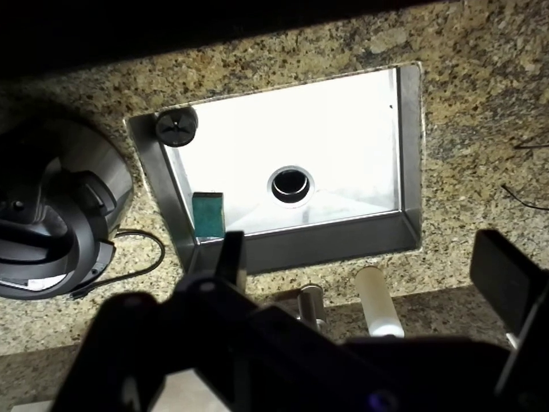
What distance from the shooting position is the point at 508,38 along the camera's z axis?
70.7 centimetres

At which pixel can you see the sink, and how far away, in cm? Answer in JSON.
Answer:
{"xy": [413, 161], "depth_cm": 86.9}

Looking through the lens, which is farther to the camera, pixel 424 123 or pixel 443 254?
pixel 443 254

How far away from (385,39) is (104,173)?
0.510 meters

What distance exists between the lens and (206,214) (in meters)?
1.026

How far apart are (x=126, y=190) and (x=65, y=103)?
0.621ft

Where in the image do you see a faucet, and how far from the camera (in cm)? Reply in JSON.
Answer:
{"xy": [311, 302], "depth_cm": 68.2}

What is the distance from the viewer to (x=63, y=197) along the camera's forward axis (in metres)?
0.572

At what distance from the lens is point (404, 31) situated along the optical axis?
70.4 centimetres

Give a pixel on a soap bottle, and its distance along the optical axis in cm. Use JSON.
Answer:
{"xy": [378, 300], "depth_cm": 85.8}

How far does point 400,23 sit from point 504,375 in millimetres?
727

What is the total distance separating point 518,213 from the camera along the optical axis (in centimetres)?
87.3

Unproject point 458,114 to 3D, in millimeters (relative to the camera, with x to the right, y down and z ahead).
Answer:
(340, -170, 770)

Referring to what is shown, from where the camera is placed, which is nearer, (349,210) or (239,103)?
(239,103)

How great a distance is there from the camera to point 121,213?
713 millimetres

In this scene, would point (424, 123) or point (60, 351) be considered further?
point (60, 351)

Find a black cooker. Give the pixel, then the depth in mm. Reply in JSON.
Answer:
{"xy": [19, 229], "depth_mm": 560}

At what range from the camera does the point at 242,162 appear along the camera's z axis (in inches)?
39.18

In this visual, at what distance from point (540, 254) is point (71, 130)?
38.64 inches

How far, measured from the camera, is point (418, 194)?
879mm

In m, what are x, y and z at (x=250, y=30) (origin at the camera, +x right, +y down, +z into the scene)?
(-0.040, -0.295, 0.707)
